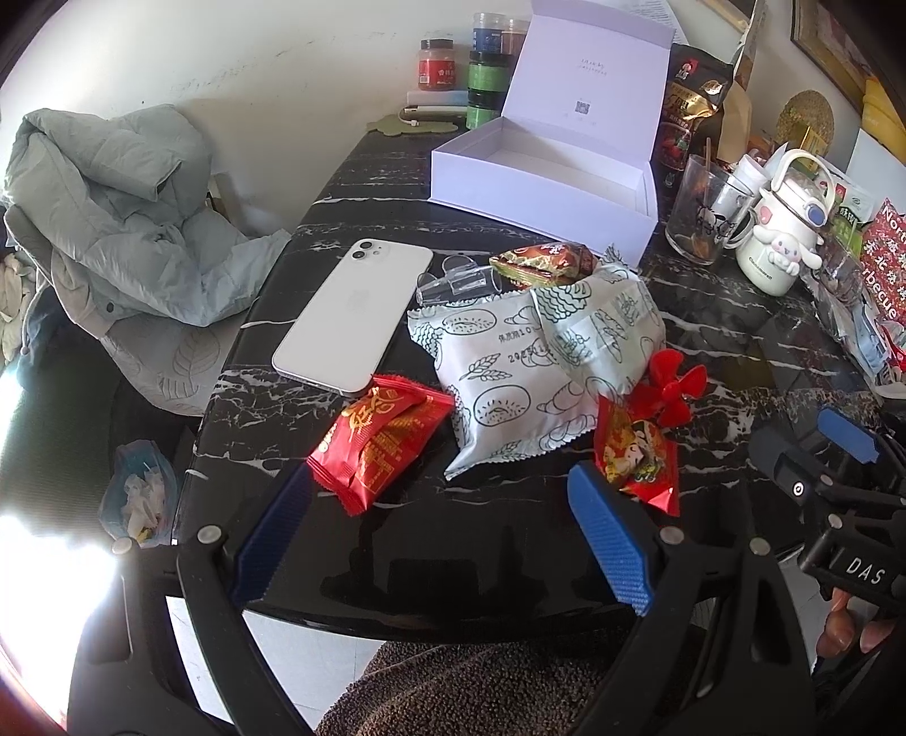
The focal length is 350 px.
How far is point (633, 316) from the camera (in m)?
0.180
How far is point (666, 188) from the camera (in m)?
0.418
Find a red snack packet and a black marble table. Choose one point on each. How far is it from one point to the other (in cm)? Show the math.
Red snack packet: at (380, 442), depth ≈ 15.7 cm
Black marble table: at (431, 544), depth ≈ 15.4 cm
Offset across the image ≈ 5.7 cm
Depth offset = 15.7 − 15.4 = 0.3 cm
Total distance = √(offset across the image² + depth offset²) = √(5.7² + 0.3²) = 5.7 cm
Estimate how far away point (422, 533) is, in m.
0.157
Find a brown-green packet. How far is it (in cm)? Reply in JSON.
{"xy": [544, 264], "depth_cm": 21.3}
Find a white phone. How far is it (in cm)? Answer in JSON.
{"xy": [354, 320], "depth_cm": 22.7}
